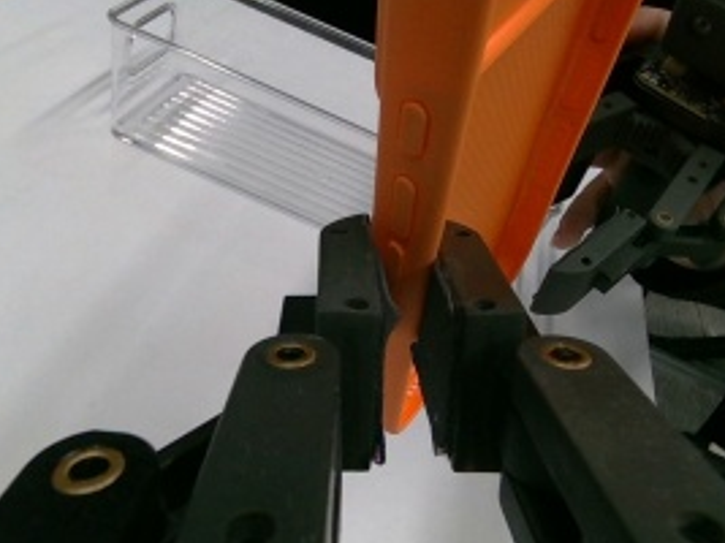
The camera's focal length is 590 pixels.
* **deeper object, the spot at [39, 427] vs the spot at [82, 109]:** The spot at [82, 109]
* **the spot at [96, 82] depth beyond the spot at [36, 316]:** 123mm
* **farther target (the spot at [131, 245], the spot at [17, 365]):** The spot at [131, 245]
* **real distance the spot at [596, 12] to the spot at [36, 316]:** 248mm
* **depth of the spot at [596, 12]:** 111mm
* **Euclidean distance the spot at [82, 109] to the spot at [17, 365]:** 185mm
